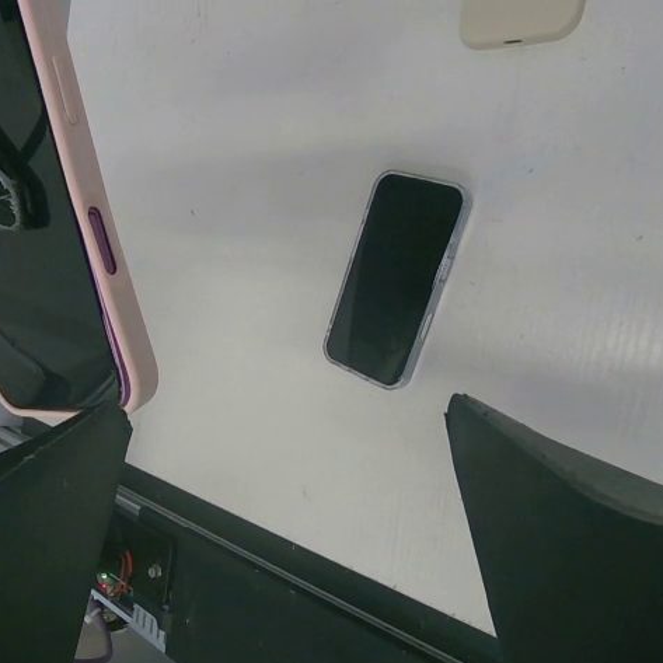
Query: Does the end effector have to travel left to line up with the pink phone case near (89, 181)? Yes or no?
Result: yes
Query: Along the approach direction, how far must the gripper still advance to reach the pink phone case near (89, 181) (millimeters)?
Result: 50 mm
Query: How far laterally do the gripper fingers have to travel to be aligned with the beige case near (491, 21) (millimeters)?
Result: 134 mm right
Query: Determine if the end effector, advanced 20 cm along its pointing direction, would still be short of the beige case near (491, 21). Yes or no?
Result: yes
